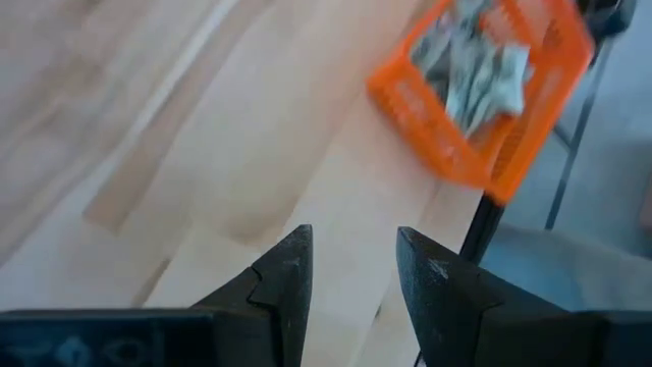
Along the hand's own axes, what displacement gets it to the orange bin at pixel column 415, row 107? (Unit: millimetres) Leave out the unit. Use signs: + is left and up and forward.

-40, +33, +100

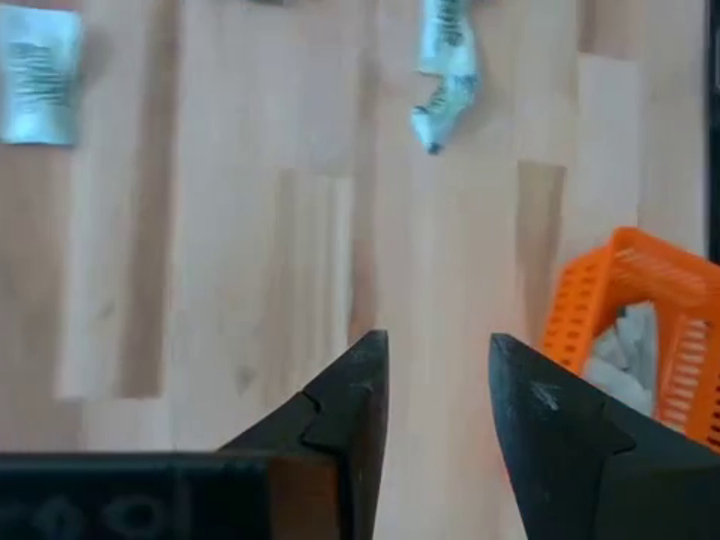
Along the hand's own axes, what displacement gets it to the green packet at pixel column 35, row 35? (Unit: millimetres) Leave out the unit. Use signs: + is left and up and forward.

+177, +83, +146

